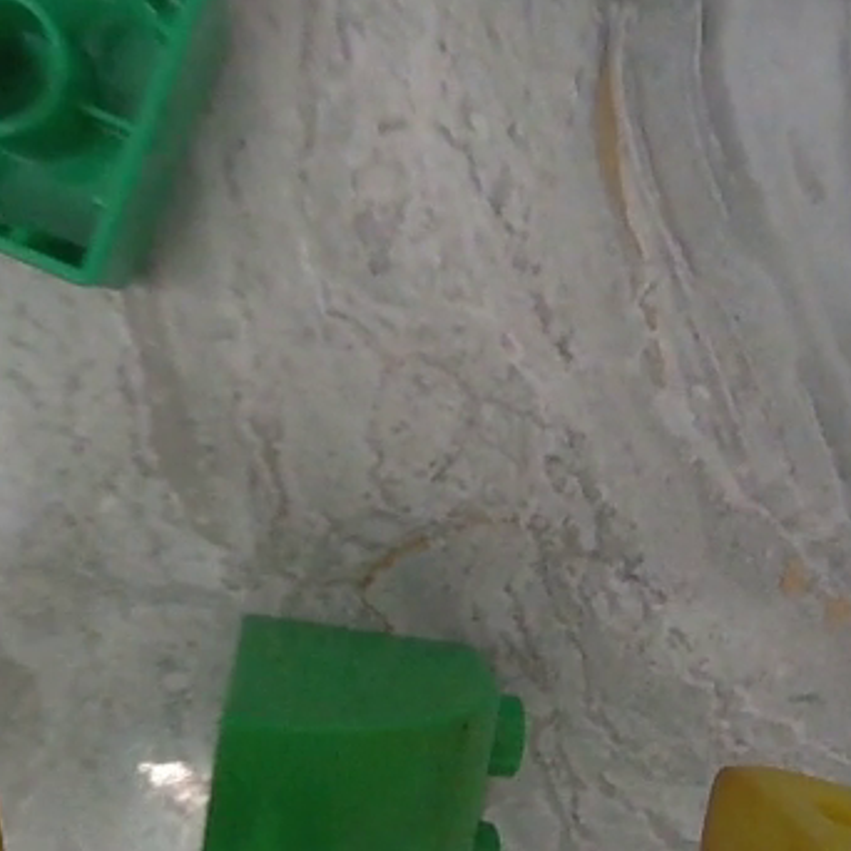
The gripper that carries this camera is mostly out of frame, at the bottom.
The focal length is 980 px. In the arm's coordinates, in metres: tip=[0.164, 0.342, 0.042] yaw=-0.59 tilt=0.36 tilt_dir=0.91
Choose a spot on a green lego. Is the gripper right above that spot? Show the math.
Green lego: pixel (349, 849)
Spot straight below the gripper: (355, 821)
Gap right in the picture ≈ 0.000 m
Gap up in the picture ≈ -0.001 m
Picture right, in the arm's axes = (cos(yaw), sin(yaw)) = (cos(-0.59), sin(-0.59)) = (0.831, -0.556)
Picture up, in the arm's axes = (-sin(yaw), cos(yaw)) = (0.556, 0.831)
Move = gap right × picture right + gap up × picture up = 0.000 × (0.831, -0.556) + (-0.001) × (0.556, 0.831) = (-0.001, -0.001) m
Target = tip + move = (0.164, 0.342) + (-0.001, -0.001) = (0.163, 0.341) m
Length of the move = √((-0.001)² + (-0.001)²) = 0.001 m
Lined up (within 0.02 m)? 0.001 < 0.02, so yes
